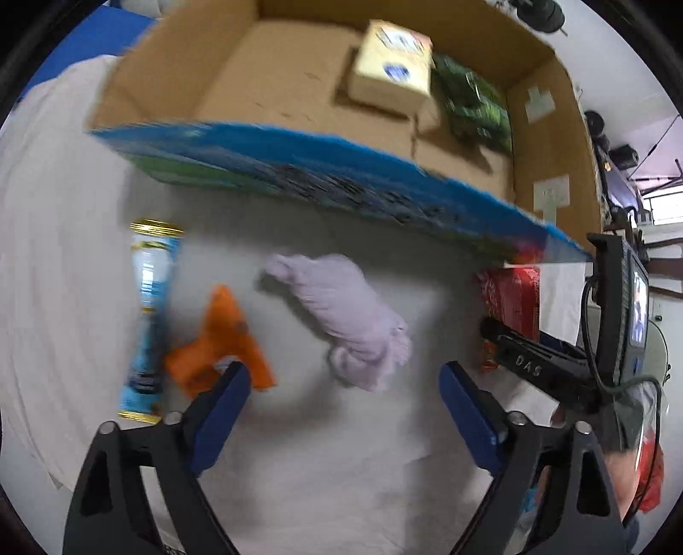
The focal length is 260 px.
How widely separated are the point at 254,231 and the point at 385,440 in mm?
257

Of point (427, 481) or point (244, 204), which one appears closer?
point (244, 204)

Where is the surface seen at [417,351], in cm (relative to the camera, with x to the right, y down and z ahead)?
(7.4, 6.3, 25.5)

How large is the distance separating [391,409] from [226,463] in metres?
0.20

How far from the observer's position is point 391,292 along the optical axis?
9.75 inches

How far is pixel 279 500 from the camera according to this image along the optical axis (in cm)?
23.5

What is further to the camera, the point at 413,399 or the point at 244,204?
the point at 413,399

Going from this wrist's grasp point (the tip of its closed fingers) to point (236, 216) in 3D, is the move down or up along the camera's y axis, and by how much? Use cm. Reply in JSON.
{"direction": "up", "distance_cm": 10.4}

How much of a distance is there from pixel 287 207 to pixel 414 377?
0.21 m

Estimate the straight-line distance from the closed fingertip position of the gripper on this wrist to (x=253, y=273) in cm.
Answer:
13.6

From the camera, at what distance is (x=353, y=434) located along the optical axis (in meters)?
0.25

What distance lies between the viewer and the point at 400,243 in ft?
0.82

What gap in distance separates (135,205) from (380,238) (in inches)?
10.33

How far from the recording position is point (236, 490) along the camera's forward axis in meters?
0.23

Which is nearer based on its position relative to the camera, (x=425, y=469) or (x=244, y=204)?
(x=244, y=204)

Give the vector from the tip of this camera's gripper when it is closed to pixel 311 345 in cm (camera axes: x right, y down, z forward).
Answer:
(-3.1, 1.7, 10.9)

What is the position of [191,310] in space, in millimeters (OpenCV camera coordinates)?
(-144, 19, 215)

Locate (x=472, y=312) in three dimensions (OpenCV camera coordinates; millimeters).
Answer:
(138, 24, 262)

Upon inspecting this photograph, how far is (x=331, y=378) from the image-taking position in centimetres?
24.3

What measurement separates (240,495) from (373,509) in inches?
6.80

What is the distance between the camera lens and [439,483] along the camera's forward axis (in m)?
0.27

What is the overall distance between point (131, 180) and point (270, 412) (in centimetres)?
29.3

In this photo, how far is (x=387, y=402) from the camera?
0.26 metres

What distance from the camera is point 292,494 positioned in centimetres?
23.8

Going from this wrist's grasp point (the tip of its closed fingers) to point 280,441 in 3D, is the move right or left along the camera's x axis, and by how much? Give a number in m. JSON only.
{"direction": "left", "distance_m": 0.067}
